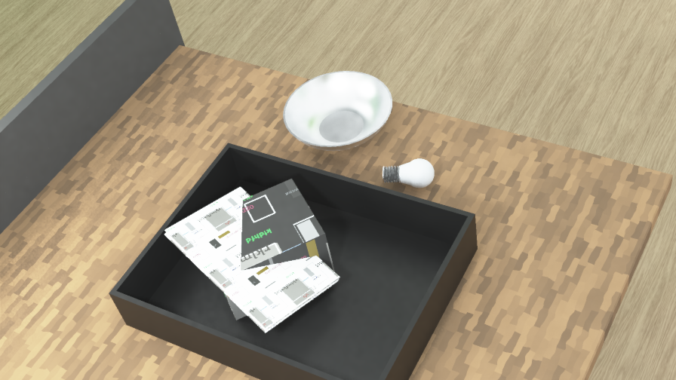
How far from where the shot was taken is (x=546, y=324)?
1203 mm

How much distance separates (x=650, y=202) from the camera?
51.59 inches

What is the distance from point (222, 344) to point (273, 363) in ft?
0.257

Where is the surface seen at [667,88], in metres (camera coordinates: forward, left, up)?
(2.738, -0.962, 0.297)

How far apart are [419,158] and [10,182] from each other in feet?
2.075

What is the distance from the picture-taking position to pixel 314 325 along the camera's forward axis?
1.253 metres

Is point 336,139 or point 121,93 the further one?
point 121,93

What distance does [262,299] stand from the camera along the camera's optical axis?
119.2cm

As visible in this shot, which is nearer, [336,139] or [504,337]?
[504,337]

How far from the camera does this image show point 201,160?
1.507m

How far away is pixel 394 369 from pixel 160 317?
1.054 feet

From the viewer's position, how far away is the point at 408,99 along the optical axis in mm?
2875

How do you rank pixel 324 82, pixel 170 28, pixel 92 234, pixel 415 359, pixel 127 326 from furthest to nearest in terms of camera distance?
1. pixel 170 28
2. pixel 324 82
3. pixel 92 234
4. pixel 127 326
5. pixel 415 359

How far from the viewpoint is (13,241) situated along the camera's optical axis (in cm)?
144.8

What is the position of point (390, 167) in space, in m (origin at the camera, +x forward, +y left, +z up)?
(1.395, -0.078, 0.033)

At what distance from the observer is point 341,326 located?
1245mm

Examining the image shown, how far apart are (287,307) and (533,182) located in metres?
0.422
